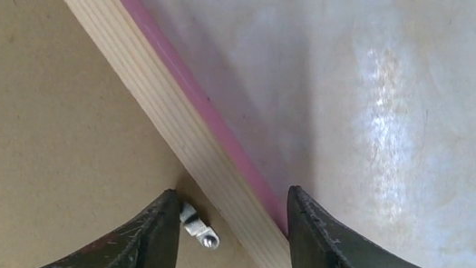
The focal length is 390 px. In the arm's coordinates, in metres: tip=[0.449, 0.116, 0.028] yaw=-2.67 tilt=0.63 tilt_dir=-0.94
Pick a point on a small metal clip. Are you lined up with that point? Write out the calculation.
Small metal clip: at (197, 228)
Spot straight below the gripper: (233, 194)
Error right in the picture: about -0.015 m
Error up in the picture: about -0.016 m
Picture right, in the arm's axes = (cos(yaw), sin(yaw)) = (cos(-2.67), sin(-2.67)) = (-0.891, -0.454)
Picture up, in the arm's axes = (-sin(yaw), cos(yaw)) = (0.454, -0.891)
Move = error right * picture right + error up * picture up = -0.015 * (-0.891, -0.454) + (-0.016) * (0.454, -0.891) = (0.006, 0.021) m
Target = tip + move = (0.449, 0.116) + (0.006, 0.021) = (0.455, 0.137) m
Distance to move = sqrt(0.006^2 + 0.021^2) = 0.022 m
Lined up (within 0.02 m)? 0.022 >= 0.02, so no
